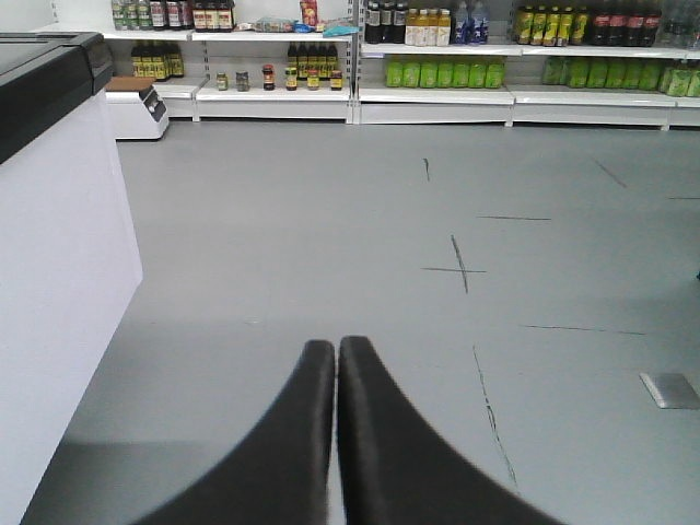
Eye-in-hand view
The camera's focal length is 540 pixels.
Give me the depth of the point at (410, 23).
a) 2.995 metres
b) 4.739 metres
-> a)
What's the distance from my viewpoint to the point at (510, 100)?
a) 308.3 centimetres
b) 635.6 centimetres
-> a)
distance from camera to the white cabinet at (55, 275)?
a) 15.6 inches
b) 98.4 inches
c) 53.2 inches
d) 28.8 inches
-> d)
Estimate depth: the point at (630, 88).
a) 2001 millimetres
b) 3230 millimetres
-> b)
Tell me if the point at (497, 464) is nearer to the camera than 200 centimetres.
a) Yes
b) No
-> a)
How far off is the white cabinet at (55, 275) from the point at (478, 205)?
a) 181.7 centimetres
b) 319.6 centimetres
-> a)
